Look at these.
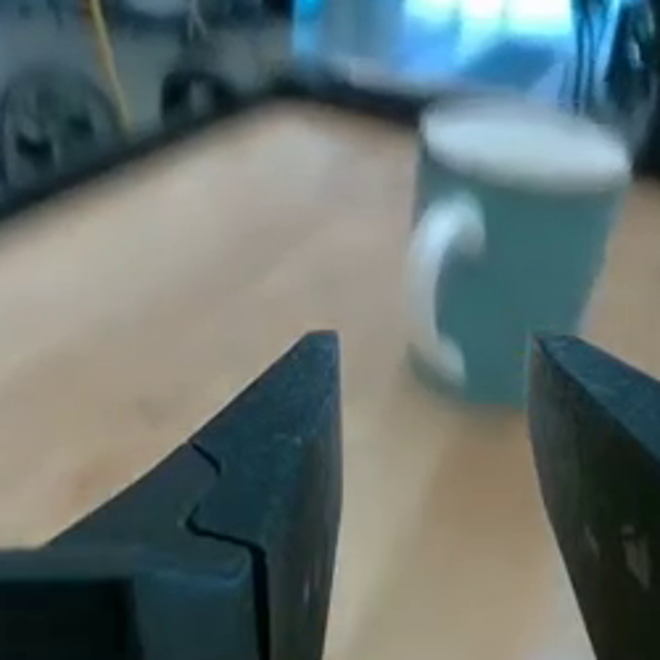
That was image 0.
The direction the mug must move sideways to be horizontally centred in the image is left.
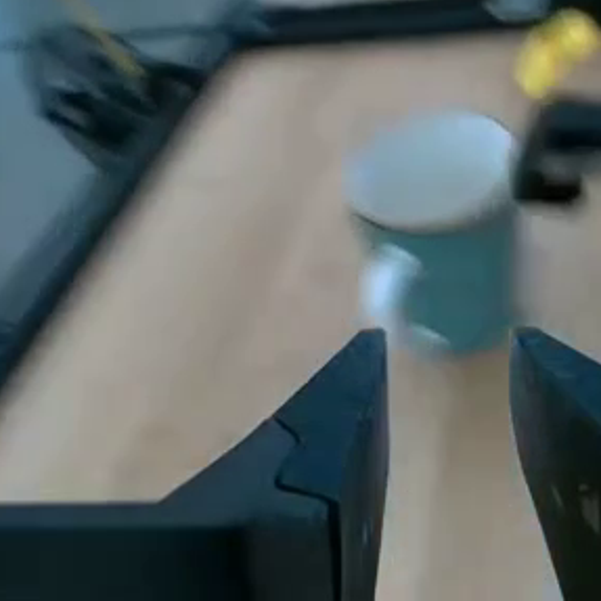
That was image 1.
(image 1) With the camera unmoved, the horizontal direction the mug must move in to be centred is left.
